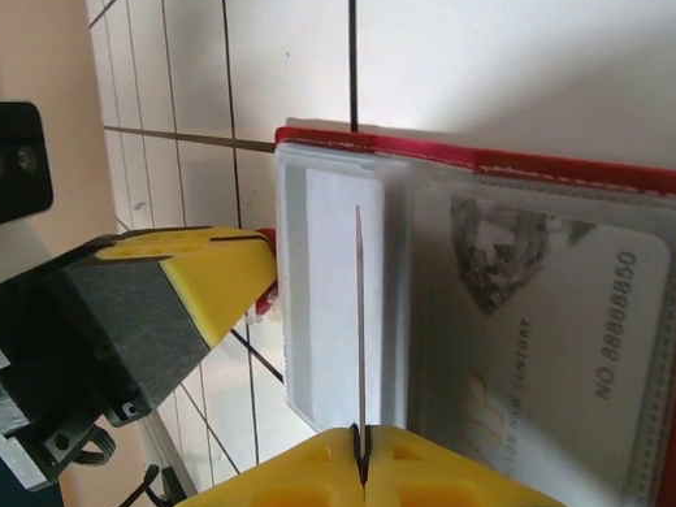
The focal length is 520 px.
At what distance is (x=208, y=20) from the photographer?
0.768 feet

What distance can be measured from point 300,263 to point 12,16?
0.588 meters

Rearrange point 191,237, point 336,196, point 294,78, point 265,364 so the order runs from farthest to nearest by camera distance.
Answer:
point 265,364 → point 191,237 → point 294,78 → point 336,196

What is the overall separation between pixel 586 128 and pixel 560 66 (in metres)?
0.012

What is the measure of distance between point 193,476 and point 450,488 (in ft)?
1.446

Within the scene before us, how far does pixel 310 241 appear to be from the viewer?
15.5 cm

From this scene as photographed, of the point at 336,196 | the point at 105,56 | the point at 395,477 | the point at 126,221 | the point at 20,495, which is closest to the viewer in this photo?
the point at 395,477

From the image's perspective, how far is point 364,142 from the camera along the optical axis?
140mm

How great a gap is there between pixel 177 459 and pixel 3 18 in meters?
0.500

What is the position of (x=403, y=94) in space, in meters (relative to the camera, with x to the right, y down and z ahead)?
(0.016, -0.039, 0.126)

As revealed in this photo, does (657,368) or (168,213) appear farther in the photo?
(168,213)

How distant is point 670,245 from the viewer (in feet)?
0.237

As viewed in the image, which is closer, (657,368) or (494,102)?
(657,368)

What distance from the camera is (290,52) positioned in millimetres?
172

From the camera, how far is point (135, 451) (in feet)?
2.461

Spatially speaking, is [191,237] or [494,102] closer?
[494,102]

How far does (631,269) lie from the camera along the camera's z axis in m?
0.077

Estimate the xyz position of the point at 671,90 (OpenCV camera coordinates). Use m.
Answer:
(0.048, -0.024, 0.073)

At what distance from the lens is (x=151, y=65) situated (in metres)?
0.341

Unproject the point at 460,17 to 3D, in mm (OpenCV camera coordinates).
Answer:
(25, -49, 106)

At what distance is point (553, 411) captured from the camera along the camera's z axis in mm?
95

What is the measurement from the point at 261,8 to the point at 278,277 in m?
0.096

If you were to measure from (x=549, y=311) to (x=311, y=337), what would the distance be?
87 millimetres
